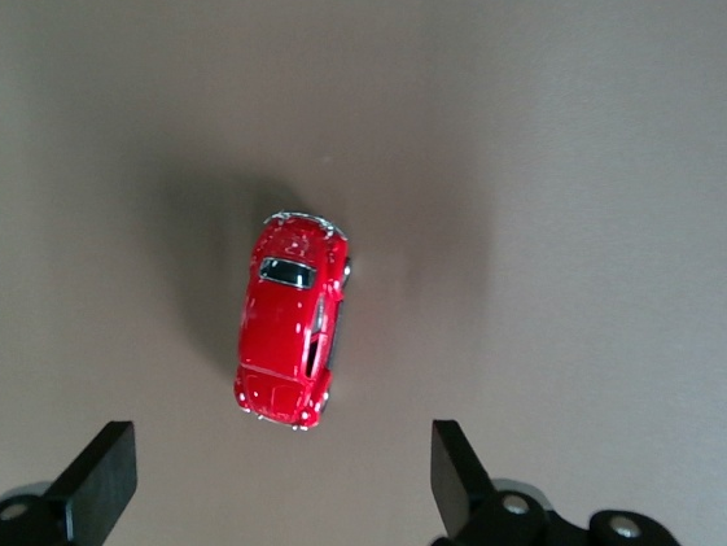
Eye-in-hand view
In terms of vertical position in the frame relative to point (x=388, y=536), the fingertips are further up.
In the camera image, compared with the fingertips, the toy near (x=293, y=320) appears higher.
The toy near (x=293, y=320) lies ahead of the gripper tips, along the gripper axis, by 5.1 cm.
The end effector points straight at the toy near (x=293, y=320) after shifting 0.1 cm right and 2.4 cm up.
